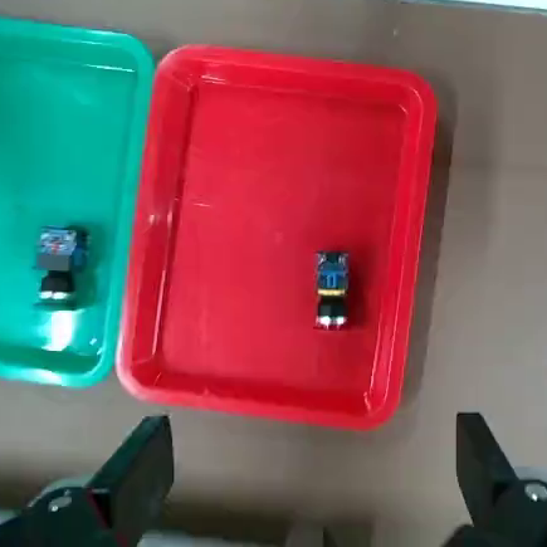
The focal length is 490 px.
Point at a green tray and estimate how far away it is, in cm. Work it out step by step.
Pixel: (45, 101)
Edge pixels: (4, 378), (49, 25)
Span in the image = sqrt((49 - 4)^2 + (378 - 25)^2) = 356 px
Real span ≈ 33.3 cm
Distance = focal length * real span / span in the image = 490 * 33.3 / 356 = 45.8 cm
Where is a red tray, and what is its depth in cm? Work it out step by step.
Pixel: (283, 160)
Edge pixels: (254, 414), (299, 58)
Span in the image = sqrt((299 - 254)^2 + (414 - 58)^2) = 359 px
Real span ≈ 33.0 cm
Distance = focal length * real span / span in the image = 490 * 33.0 / 359 = 45.0 cm
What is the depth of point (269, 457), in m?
0.473
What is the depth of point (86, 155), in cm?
47.8
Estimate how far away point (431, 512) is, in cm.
47.0
